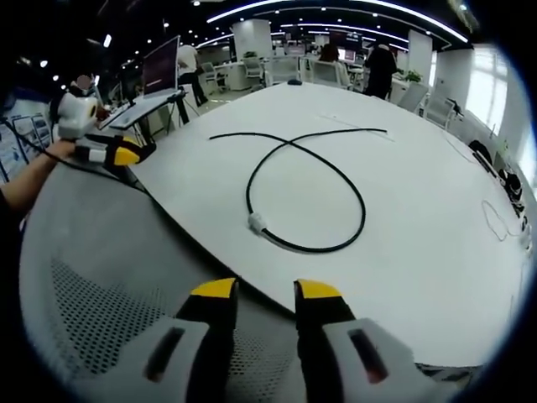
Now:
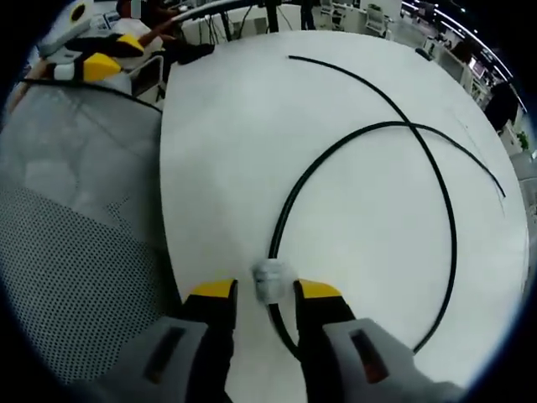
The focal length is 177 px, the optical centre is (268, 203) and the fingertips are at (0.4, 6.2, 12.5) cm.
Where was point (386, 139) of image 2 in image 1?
[277, 157]
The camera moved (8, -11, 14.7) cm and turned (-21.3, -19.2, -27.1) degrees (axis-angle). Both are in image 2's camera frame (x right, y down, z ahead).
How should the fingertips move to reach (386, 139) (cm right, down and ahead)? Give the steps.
Match in image 1: (277, 157)
Lens distortion: too large to triangulate
Depth ≈ 16.1 cm
Right of the camera ≈ 13.5 cm
Down from the camera ≈ -7.3 cm
Offset = (right, down, depth) − fingertips = (13.5, -7.3, 16.1) − (0.4, 6.2, 12.5) = (13.1, -13.5, 3.6) cm
Would the fingertips close on that exact spot? no
